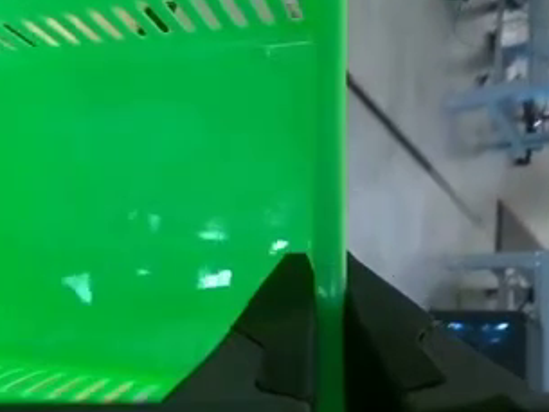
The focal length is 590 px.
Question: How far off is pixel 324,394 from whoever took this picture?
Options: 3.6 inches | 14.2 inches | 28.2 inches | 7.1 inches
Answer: 3.6 inches

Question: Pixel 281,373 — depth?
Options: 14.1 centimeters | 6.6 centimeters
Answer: 6.6 centimeters

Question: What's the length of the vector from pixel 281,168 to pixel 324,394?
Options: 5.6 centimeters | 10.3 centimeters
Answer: 10.3 centimeters

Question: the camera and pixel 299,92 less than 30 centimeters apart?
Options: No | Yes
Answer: Yes

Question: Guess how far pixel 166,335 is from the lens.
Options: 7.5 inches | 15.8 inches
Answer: 7.5 inches

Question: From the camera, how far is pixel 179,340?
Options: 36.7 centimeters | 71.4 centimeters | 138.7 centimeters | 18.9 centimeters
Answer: 18.9 centimeters

